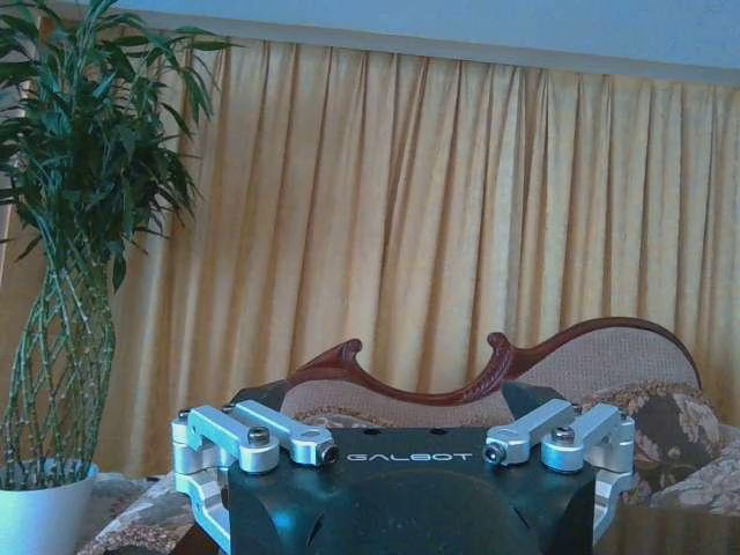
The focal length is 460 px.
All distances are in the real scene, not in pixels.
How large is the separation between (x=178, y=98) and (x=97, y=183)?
952 mm

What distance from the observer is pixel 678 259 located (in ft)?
7.639

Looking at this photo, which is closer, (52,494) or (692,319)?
(52,494)

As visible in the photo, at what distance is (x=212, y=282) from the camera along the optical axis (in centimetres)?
227.7

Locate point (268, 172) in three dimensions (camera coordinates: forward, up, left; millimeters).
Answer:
(2311, 562, 522)

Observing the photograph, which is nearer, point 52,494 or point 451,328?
point 52,494

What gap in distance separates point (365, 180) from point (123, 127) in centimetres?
115.6

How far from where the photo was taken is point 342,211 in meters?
2.321

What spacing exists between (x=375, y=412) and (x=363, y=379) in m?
0.142

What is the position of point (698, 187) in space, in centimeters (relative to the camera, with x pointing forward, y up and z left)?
(236.3, 50.0, -171.0)

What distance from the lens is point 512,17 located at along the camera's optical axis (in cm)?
188.4

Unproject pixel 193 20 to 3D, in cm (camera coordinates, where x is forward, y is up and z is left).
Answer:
(218.1, 127.0, 85.9)

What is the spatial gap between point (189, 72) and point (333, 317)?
4.140 feet

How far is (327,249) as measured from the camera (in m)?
2.311

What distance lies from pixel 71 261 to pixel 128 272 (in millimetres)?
684

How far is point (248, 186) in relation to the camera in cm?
230.4

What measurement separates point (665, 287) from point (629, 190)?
0.532 m

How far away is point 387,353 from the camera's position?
229.5cm

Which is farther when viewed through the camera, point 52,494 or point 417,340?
point 417,340

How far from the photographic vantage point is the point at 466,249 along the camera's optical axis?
2.296 metres

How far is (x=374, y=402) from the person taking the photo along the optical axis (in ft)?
5.518
